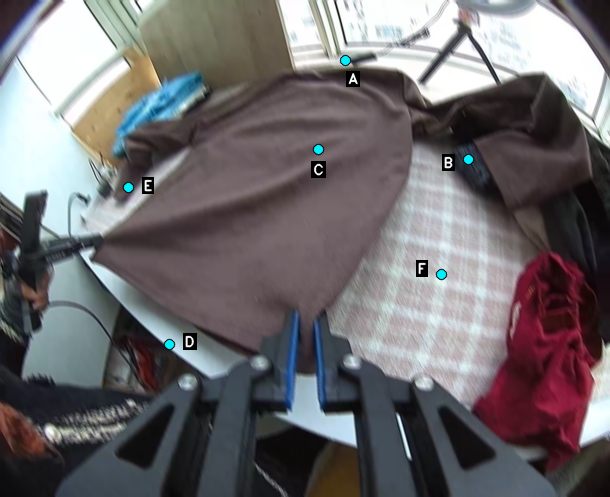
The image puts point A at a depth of 17.8 inches.
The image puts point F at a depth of 7.9 inches.
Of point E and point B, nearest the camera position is point B.
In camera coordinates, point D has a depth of 9.5 inches.
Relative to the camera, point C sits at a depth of 10.3 inches.
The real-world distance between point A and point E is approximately 24.8 inches.
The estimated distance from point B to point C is 7.2 inches.
